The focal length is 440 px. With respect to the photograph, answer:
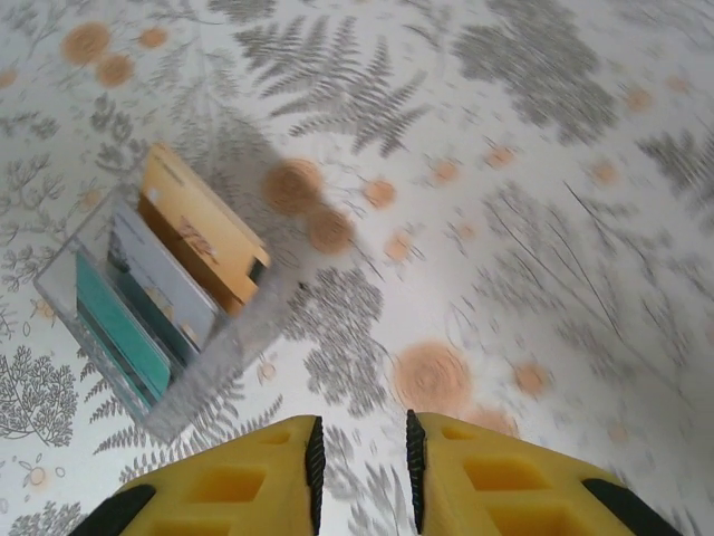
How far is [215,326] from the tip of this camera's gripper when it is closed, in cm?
13.1

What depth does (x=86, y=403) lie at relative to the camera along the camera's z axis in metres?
0.25

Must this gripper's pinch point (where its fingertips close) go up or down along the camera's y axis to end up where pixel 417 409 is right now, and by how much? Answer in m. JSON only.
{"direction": "down", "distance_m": 0.041}

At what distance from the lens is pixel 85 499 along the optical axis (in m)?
0.24

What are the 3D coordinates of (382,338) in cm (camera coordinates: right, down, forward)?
(1.2, 4.0, 24.8)

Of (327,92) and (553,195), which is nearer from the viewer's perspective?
(553,195)

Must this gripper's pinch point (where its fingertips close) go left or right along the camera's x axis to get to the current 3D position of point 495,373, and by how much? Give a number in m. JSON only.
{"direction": "right", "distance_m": 0.072}

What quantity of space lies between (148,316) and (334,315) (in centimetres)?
10.1

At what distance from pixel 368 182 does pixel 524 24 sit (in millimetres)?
160

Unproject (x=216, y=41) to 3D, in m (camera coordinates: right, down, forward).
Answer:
(-0.107, -0.168, 0.322)

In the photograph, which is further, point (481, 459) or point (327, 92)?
point (327, 92)

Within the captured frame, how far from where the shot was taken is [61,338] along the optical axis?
26.7cm

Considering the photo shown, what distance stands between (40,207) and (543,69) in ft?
1.16

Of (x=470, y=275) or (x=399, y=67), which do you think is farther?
(x=399, y=67)

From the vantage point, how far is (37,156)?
30.9 cm

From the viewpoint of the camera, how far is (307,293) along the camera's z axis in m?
0.26

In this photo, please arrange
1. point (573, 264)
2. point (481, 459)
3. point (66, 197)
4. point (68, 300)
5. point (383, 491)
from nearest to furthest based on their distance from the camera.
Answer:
point (481, 459), point (383, 491), point (573, 264), point (68, 300), point (66, 197)

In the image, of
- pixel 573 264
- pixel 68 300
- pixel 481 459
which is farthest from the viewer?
pixel 68 300

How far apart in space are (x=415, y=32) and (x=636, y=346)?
247 mm

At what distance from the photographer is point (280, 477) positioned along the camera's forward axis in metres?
0.07

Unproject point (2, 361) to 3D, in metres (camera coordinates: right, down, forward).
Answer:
(-0.222, 0.058, 0.267)

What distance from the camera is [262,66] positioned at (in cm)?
31.1

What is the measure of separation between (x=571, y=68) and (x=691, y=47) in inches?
3.02

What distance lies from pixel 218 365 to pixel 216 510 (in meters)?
0.20

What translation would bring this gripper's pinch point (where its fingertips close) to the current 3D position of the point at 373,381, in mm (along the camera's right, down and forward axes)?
(6, 27, 148)

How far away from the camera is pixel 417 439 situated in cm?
8.5

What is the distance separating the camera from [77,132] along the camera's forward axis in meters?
0.31
